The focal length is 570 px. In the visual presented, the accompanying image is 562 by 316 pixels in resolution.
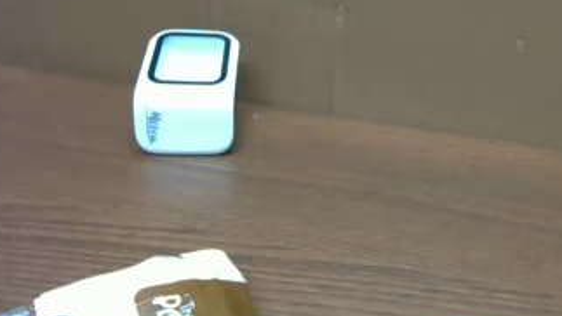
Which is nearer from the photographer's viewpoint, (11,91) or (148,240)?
(148,240)

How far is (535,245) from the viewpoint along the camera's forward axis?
41.9 centimetres

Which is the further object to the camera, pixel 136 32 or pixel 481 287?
pixel 136 32

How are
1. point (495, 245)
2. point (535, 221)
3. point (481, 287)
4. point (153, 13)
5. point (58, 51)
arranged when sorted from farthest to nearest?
point (58, 51), point (153, 13), point (535, 221), point (495, 245), point (481, 287)

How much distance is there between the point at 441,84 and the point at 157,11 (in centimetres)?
33.5

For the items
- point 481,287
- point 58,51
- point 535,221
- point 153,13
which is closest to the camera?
point 481,287

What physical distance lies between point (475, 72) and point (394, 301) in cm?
30.2

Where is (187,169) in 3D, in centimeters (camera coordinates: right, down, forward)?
(-8.2, 1.0, 53.6)

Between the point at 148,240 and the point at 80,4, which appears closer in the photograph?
the point at 148,240

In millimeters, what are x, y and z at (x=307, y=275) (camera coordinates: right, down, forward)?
(19, 81, 396)

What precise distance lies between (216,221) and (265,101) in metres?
0.250

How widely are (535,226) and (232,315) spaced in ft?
0.885

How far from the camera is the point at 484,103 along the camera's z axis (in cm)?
58.0

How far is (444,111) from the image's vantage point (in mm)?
601

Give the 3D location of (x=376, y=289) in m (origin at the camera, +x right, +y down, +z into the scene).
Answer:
(0.065, 0.089, 0.380)

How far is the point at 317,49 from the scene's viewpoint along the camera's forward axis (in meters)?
0.625

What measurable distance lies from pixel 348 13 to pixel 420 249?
0.286 meters

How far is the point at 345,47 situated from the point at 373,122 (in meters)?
0.090

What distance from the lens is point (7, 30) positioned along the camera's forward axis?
770mm

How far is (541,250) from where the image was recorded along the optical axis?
1.352 ft

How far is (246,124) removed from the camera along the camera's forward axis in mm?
625

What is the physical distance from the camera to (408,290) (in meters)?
0.377

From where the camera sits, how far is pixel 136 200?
1.597ft
